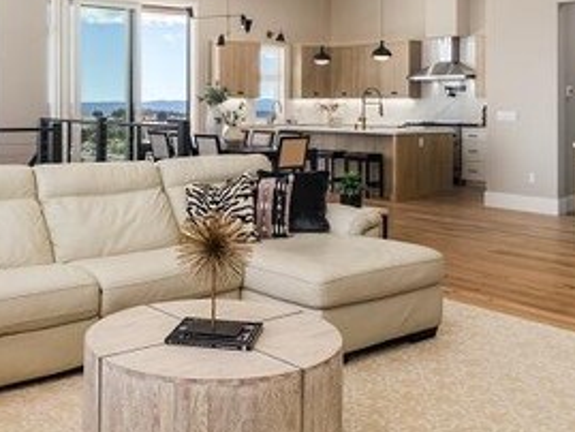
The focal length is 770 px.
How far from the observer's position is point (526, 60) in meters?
8.57

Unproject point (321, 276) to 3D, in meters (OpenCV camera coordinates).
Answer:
(0.15, 0.27, 3.61)

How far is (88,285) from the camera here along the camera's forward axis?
3493 millimetres

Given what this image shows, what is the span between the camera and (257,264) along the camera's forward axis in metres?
3.93

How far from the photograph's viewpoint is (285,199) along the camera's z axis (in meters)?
4.44

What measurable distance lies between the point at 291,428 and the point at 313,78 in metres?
11.4

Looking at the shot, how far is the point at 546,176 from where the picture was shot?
854cm

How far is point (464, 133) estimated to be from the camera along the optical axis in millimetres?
11597

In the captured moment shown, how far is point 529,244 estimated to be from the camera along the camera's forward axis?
680cm

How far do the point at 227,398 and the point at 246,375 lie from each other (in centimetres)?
9

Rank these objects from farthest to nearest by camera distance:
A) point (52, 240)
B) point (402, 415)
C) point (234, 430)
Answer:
point (52, 240) > point (402, 415) > point (234, 430)

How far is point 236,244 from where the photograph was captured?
276 cm

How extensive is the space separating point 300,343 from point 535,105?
22.0ft

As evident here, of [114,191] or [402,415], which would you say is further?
[114,191]

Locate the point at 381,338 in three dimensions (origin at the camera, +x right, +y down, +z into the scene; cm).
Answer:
(46, 59, 385)

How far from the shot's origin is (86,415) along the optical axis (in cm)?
254

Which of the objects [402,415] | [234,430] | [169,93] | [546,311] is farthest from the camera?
[169,93]

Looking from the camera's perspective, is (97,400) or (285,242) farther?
(285,242)

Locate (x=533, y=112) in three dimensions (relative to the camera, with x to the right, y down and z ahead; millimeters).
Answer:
(2719, -1162, 8562)

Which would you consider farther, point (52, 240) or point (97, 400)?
point (52, 240)

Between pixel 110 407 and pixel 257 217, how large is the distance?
207cm

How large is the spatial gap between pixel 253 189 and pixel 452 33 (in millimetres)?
7820

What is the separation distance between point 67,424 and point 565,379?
2.15 metres
